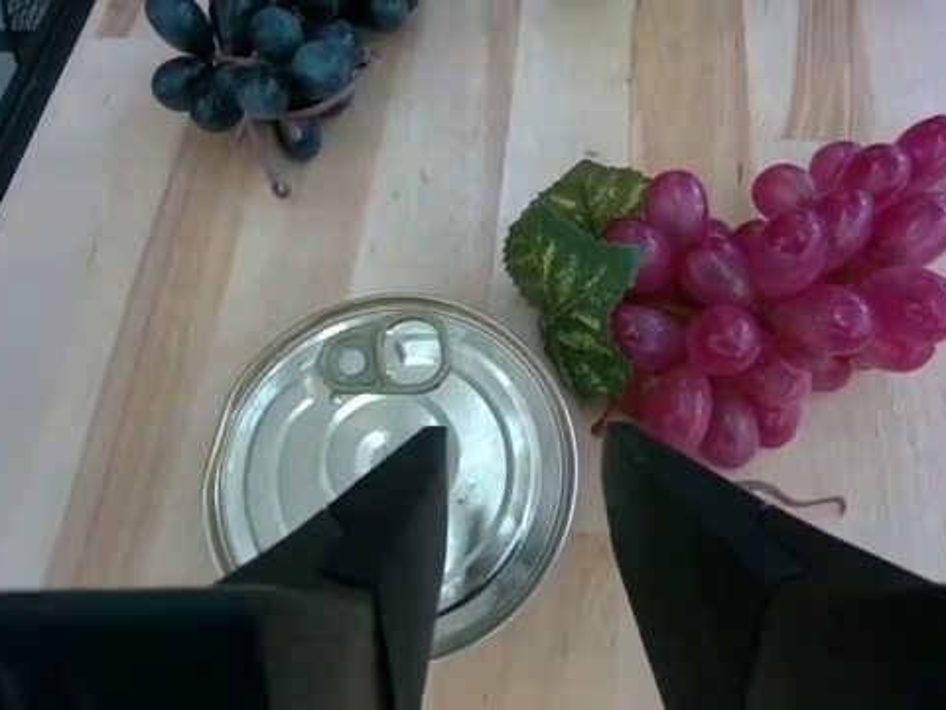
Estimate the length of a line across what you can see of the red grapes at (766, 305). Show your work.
Real size ≈ 7.5 cm
Edges: (613, 337), (935, 272)
Apparent size = sqrt((935 - 613)^2 + (337 - 272)^2) = 328 px
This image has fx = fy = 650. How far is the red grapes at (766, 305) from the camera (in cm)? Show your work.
Distance = focal length * real size / apparent size = 650 * 7.5 / 328 = 14.9 cm
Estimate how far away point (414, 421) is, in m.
0.15
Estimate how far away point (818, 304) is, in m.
0.15
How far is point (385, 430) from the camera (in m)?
0.15
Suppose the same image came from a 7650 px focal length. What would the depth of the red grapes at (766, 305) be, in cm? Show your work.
Distance = focal length * real size / apparent size = 7650 * 7.5 / 328 = 174.9 cm
